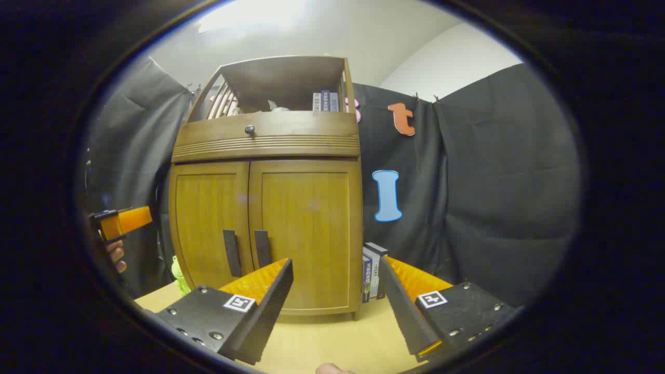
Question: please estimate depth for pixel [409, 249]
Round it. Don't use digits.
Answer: Thirty-four inches.

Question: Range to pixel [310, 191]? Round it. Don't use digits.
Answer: Sixteen inches.

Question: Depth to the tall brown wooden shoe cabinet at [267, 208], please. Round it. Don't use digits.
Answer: Fifteen inches.

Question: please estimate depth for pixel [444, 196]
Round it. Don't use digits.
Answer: Thirty-six inches.

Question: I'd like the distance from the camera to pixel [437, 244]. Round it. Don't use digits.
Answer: Thirty-five inches.

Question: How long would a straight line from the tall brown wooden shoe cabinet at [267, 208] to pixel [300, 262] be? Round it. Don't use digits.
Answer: Seven inches.

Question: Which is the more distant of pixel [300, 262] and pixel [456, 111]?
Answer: Pixel [456, 111].

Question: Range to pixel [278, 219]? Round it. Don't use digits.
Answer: Fifteen inches.

